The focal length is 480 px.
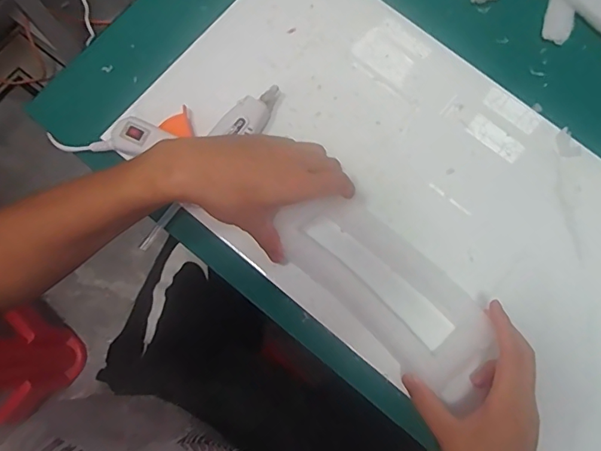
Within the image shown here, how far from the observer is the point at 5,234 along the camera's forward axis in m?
0.372

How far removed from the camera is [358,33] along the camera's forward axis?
49.3cm

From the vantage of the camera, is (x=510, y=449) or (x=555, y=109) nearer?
(x=510, y=449)

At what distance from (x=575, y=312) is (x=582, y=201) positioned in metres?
0.107

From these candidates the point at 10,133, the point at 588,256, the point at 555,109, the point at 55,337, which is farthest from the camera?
the point at 10,133

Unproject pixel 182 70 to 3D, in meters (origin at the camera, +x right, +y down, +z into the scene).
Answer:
(-0.121, -0.160, 0.499)

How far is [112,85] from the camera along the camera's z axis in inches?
19.86

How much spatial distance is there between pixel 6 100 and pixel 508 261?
4.652 feet

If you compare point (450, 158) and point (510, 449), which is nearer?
point (510, 449)

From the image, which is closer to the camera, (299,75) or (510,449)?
(510,449)

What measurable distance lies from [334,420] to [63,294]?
897 mm

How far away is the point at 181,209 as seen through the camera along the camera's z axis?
1.500ft

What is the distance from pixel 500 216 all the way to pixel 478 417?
188mm

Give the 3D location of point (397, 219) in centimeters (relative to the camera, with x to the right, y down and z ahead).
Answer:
(9.3, -0.6, 45.3)

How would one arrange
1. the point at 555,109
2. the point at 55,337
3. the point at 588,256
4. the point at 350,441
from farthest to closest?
1. the point at 55,337
2. the point at 350,441
3. the point at 555,109
4. the point at 588,256

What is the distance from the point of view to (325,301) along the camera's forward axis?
44.7 cm

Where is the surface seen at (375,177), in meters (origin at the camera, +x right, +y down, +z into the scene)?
(0.074, -0.047, 0.464)

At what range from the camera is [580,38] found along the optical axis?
0.489m

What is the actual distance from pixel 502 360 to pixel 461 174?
0.180 metres

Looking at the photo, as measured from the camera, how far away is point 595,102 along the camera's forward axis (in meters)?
0.480

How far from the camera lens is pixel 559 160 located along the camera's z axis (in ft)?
1.496

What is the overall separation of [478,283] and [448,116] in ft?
0.556

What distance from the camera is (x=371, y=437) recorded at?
0.549 metres
